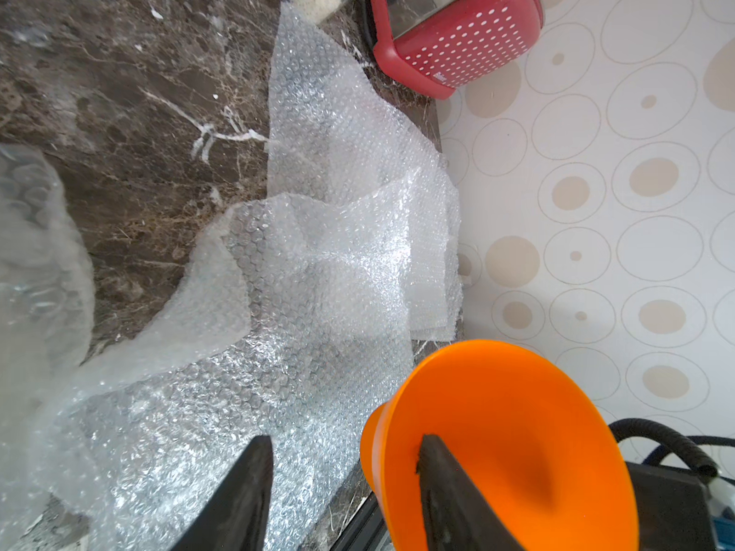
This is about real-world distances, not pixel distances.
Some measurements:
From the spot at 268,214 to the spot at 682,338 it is 709 millimetres.
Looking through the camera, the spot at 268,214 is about 271 millimetres away.
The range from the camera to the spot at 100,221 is 174 millimetres.
